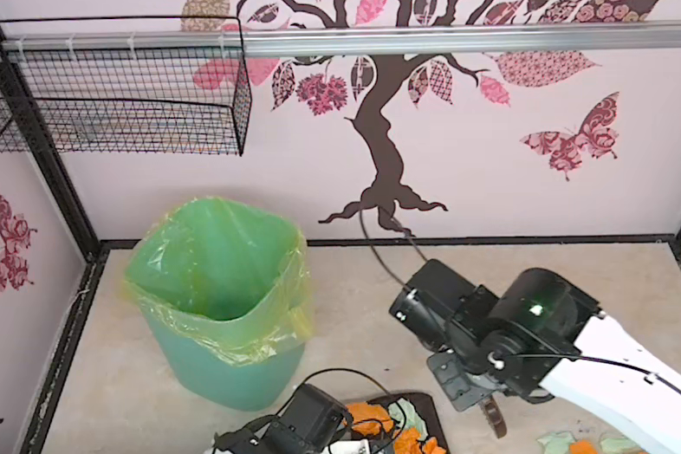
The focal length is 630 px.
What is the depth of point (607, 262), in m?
1.227
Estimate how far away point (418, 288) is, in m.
0.535
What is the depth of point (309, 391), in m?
0.694
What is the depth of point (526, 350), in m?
0.471
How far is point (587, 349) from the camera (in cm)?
47.4
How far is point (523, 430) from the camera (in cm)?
97.7
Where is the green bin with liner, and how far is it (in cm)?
(222, 288), 107.5 cm
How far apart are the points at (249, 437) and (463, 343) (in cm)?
26.1
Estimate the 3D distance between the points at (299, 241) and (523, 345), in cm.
47.6
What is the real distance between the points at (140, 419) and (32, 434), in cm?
19.8
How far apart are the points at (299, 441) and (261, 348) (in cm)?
19.8
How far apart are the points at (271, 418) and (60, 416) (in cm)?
47.5
